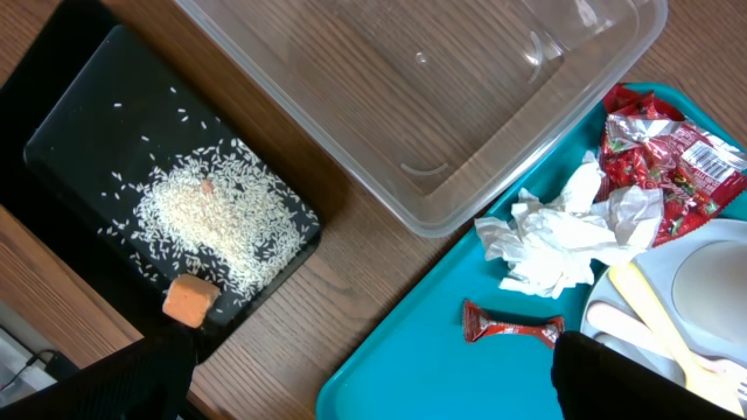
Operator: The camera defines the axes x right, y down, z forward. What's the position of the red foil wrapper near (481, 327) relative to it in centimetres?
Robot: (8.7, 9.4, 30.6)
